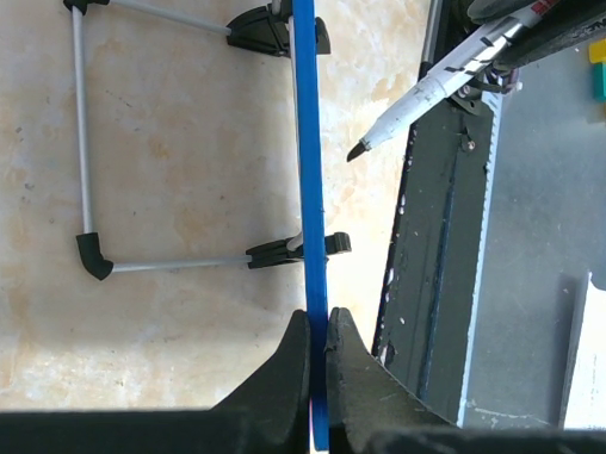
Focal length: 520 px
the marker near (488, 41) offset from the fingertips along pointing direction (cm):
6
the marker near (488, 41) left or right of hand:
right
